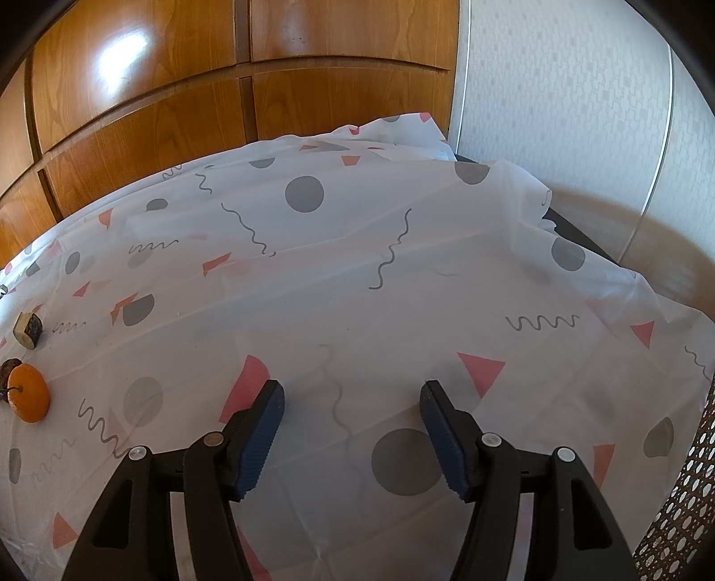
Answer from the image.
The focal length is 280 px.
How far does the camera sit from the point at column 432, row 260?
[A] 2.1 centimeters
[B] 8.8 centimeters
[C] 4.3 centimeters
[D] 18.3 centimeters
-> [D] 18.3 centimeters
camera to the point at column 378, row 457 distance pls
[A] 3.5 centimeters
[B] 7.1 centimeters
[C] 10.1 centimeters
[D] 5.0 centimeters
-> [C] 10.1 centimeters
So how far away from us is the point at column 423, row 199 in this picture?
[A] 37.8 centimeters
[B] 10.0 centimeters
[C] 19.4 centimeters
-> [C] 19.4 centimeters
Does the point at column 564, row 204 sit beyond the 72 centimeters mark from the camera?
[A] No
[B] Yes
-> [A] No
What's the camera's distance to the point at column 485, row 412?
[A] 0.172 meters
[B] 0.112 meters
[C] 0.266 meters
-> [B] 0.112 meters
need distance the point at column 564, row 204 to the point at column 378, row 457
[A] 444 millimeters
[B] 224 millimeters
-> [A] 444 millimeters
